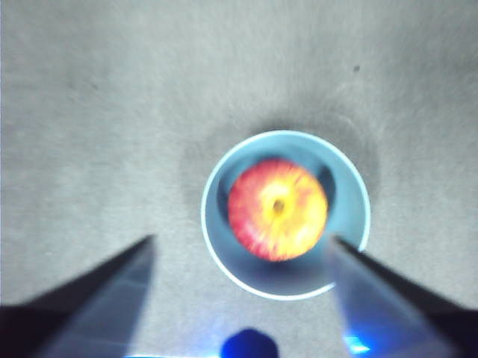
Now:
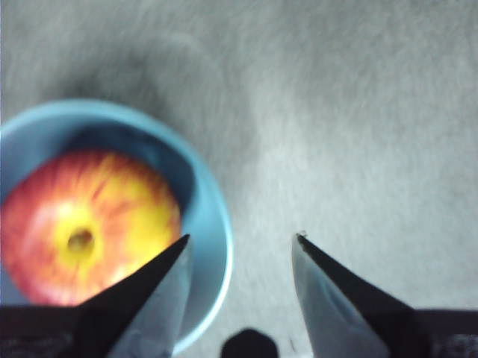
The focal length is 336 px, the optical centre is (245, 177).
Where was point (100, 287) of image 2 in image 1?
[285, 235]
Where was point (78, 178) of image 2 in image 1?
[289, 170]
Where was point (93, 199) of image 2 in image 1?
[295, 183]
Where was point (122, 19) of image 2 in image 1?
[312, 99]
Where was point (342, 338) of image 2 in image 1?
on the gripper
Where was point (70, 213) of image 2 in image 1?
[280, 187]
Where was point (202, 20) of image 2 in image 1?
[360, 108]
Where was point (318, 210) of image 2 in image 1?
[416, 248]
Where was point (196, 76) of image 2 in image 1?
[348, 139]
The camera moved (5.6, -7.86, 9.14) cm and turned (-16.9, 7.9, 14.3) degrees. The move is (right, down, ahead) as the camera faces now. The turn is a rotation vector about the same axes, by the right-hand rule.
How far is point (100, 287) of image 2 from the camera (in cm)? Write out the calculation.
Match in image 1: (285, 235)
Lens distortion: small
Without the rotation = (285, 235) rotated by (16.9, -7.9, -14.3) degrees = (239, 130)
Shift in y = 130 - 287 = -157 px
Pixels from centre = 130 - 177 = -47 px
Depth = (focal length * move down - pixels from centre * move ahead) / shift = (336 * (-7.86) - (-47) * 9.14) / (-157) = (-2640.96 - (-429.58)) / (-157) = -2211.38 / (-157) = 14.1 cm
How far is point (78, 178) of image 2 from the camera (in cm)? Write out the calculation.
Match in image 1: (289, 170)
Lens distortion: small
Without the rotation = (289, 170) rotated by (16.9, -7.9, -14.3) degrees = (228, 63)
Shift in x = 228 - 78 = 150 px
Pixels from centre = 228 - 245 = -17 px
Depth = (focal length * move right - pixels from centre * move ahead) / shift = (336 * 5.6 - (-17) * 9.14) / 150 = (1881.6 - (-155.38)) / 150 = 2036.98 / 150 = 13.6 cm
